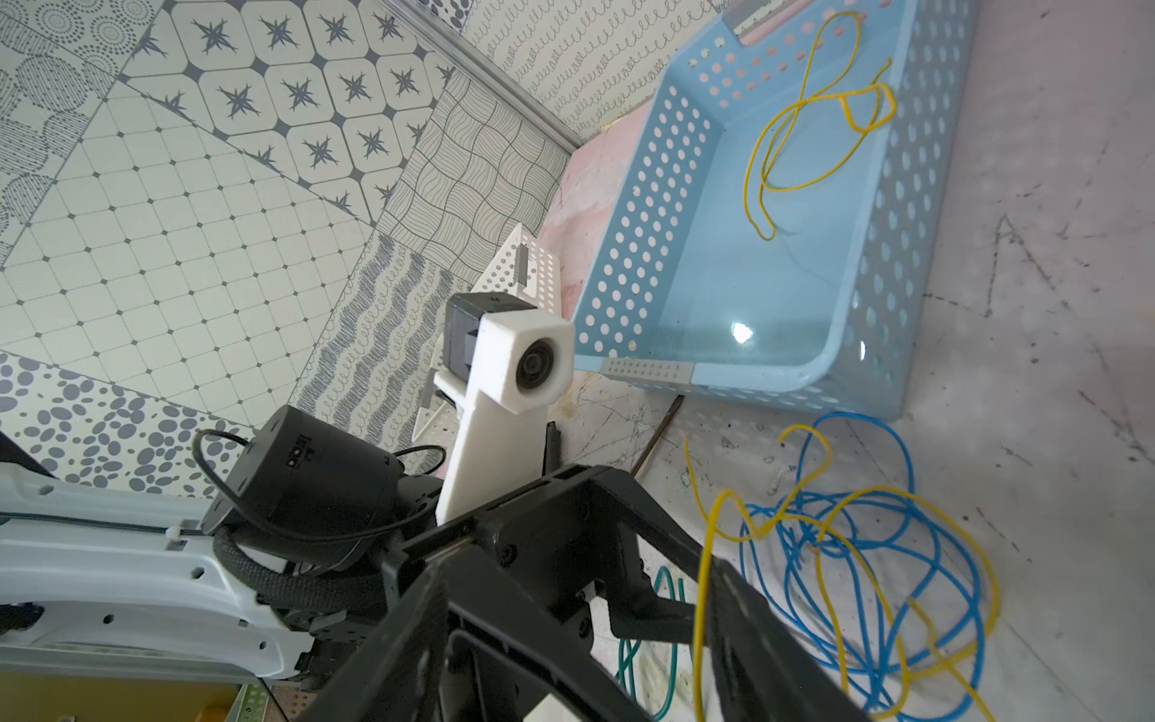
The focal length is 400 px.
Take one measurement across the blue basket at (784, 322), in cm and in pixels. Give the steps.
Real size ≈ 22.5 cm
Opposite edges: (633, 159), (938, 217)
Apparent size = √((938 - 633)² + (217 - 159)²) = 310 px
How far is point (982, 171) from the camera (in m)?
0.207
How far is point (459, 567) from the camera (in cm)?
12.8
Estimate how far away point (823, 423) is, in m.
0.223
